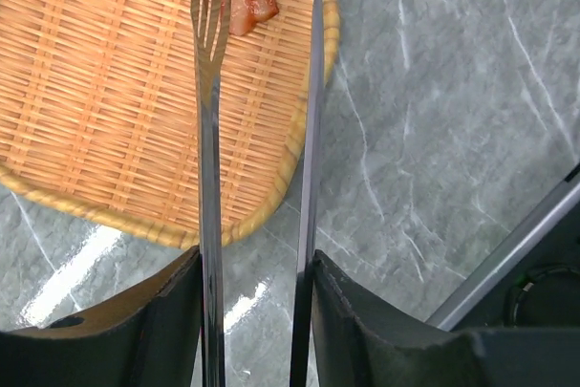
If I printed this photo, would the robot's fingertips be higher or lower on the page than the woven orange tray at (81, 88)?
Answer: lower
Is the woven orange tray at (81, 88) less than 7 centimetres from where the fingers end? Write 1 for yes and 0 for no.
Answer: 0
